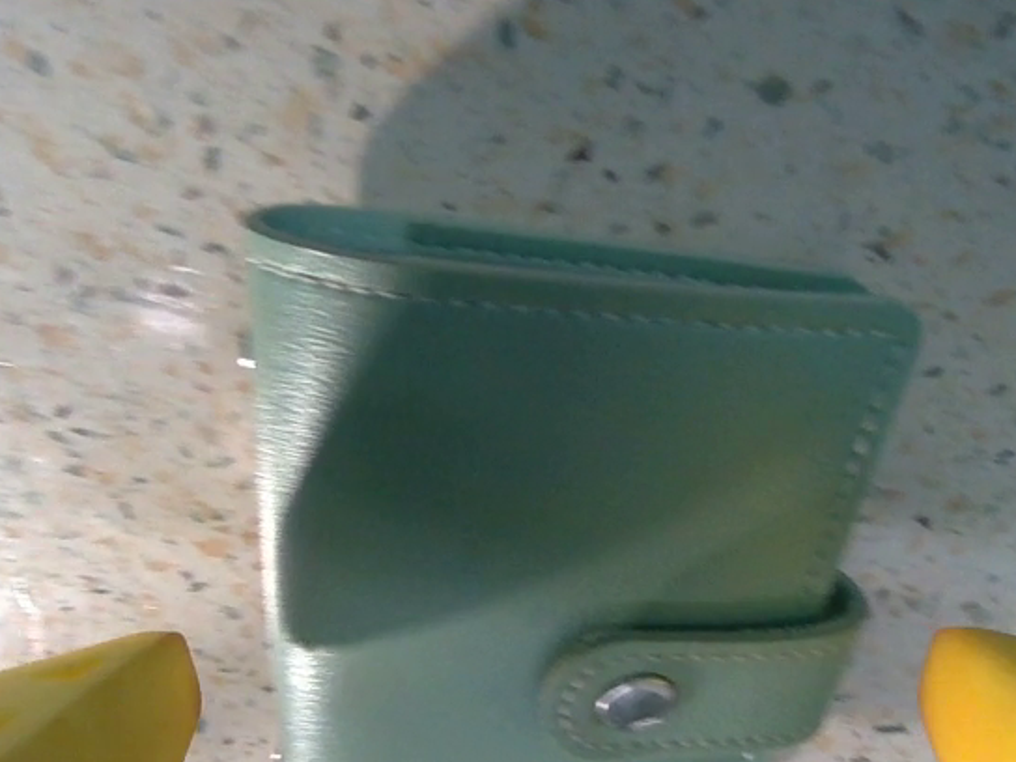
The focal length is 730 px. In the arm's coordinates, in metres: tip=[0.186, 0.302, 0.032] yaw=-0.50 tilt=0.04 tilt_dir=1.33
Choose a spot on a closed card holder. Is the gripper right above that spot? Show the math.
Closed card holder: at (563, 503)
Where the gripper would land: (557, 669)
Error right in the image ≈ 0.001 m
Error up in the image ≈ 0.031 m
Image right, in the arm's axes = (cos(yaw), sin(yaw)) = (cos(-0.50), sin(-0.50)) = (0.878, -0.479)
Image up, in the arm's axes = (-sin(yaw), cos(yaw)) = (0.479, 0.878)
Move = error right × image right + error up × image up = 0.001 × (0.878, -0.479) + 0.031 × (0.479, 0.878) = (0.016, 0.027) m
New position = tip + move = (0.186, 0.302) + (0.016, 0.027) = (0.202, 0.329) m
Length of the move = √(0.016² + 0.027²) = 0.031 m
Lined up (within 0.02 m)? 0.031 ≥ 0.02, so no
